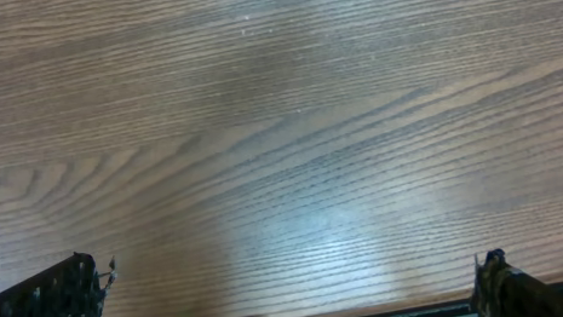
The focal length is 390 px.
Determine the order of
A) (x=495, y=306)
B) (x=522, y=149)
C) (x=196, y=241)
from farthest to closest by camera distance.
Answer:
1. (x=196, y=241)
2. (x=522, y=149)
3. (x=495, y=306)

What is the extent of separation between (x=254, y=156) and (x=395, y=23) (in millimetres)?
149

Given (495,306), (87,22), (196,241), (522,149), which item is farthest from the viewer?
(196,241)

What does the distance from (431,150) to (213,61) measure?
0.186 meters

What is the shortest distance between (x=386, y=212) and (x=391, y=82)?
0.365 ft

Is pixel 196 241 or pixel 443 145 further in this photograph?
pixel 196 241

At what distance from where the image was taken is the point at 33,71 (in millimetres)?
305

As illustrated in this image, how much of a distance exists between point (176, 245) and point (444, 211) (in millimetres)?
236

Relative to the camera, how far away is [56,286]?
0.082 m

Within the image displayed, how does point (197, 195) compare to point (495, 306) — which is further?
point (197, 195)

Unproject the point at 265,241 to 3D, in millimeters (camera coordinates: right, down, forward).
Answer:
(-14, 73, 351)

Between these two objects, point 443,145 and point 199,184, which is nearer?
point 443,145

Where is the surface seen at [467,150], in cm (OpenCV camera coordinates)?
(15.1, -0.6, 31.3)

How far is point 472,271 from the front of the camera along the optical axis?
0.354 metres

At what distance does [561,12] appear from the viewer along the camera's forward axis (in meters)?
0.272

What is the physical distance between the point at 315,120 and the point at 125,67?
152 mm

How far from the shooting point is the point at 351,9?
0.913 ft

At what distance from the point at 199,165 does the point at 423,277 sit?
8.82 inches

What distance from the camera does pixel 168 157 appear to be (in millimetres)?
326

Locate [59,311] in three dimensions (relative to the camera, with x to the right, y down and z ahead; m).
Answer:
(-0.046, 0.032, 0.084)

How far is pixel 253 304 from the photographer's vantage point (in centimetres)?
37.6

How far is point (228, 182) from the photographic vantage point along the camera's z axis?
0.332m

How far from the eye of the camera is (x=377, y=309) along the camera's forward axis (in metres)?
0.373
